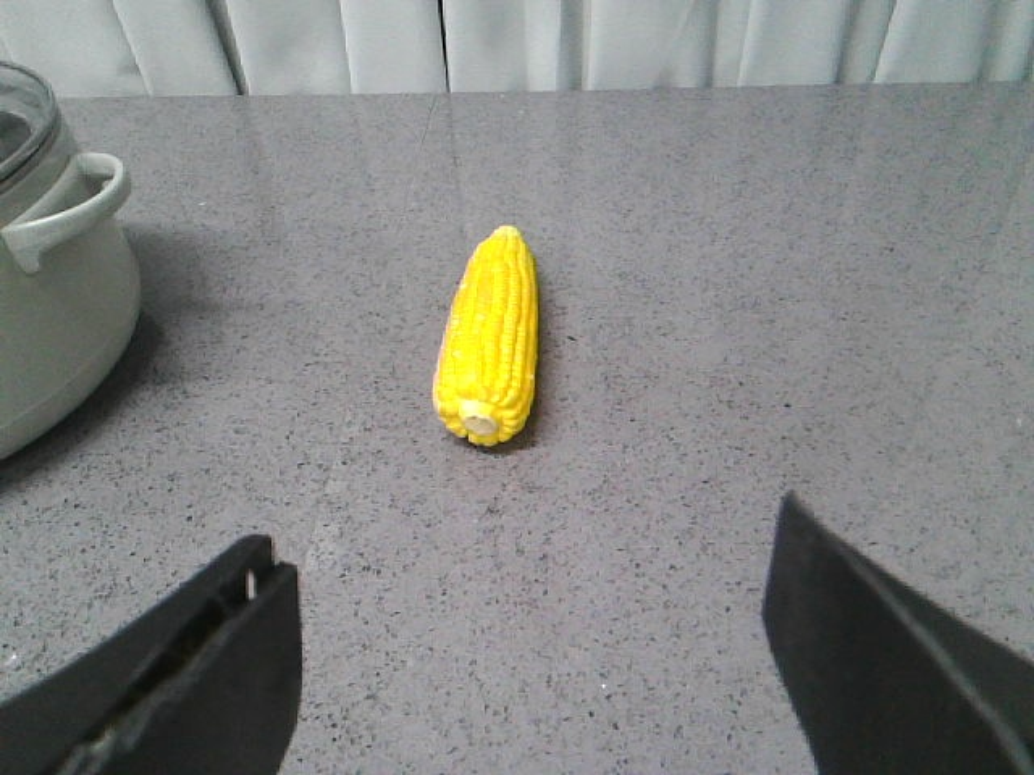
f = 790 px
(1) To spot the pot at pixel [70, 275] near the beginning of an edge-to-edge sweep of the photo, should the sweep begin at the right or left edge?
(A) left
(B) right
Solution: (A) left
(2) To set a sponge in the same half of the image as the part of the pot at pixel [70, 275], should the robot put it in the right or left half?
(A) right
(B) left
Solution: (B) left
